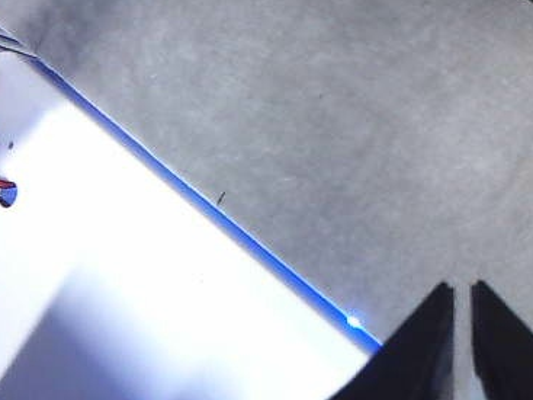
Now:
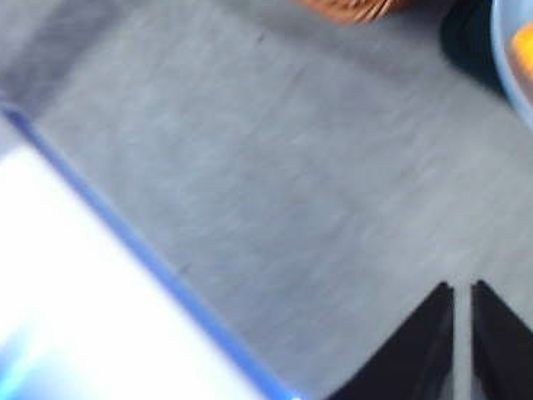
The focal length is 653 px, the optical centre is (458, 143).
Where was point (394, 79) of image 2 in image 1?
out of view
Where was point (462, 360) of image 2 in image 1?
[505, 260]
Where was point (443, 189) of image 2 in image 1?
[471, 94]
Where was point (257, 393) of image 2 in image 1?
[307, 309]
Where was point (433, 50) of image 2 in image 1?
out of view
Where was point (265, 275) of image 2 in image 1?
[301, 196]
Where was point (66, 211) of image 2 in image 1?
[100, 152]
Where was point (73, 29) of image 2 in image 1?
out of view
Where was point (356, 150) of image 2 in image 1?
[378, 63]
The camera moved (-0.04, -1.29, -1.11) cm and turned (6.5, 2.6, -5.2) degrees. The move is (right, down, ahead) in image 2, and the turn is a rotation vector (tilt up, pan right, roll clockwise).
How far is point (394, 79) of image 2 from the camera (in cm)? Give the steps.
Same point in image 1: out of view, so can't triangulate
Estimated depth ≈ 40.5 cm
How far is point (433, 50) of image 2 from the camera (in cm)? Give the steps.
Same point in image 1: out of view, so can't triangulate
Estimated depth ≈ 40.4 cm
